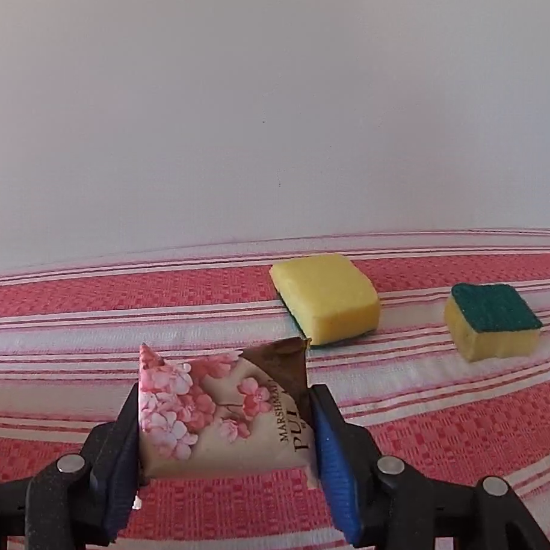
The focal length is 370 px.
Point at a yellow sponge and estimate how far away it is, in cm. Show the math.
Location: (329, 296)
Edges: (288, 308), (370, 281)
Size in the image = √((370 - 288)² + (308 - 281)²) = 86 px
Actual size ≈ 5.5 cm
Depth = focal length · actual size / size in the image = 370 · 5.5 / 86 = 23.7 cm
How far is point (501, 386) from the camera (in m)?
0.172
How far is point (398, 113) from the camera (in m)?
0.297
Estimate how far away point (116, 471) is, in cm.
7.6
